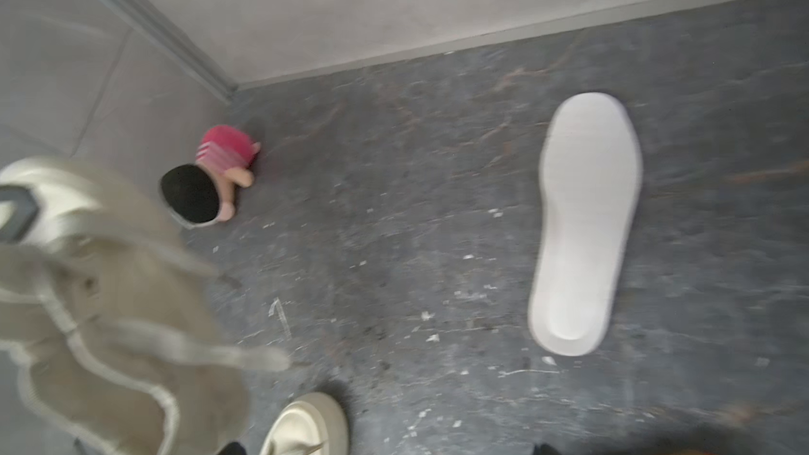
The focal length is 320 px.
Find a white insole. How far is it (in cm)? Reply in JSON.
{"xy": [592, 159], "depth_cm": 31.0}
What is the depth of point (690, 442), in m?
0.23
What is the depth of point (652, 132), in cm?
29.9
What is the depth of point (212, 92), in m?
0.74
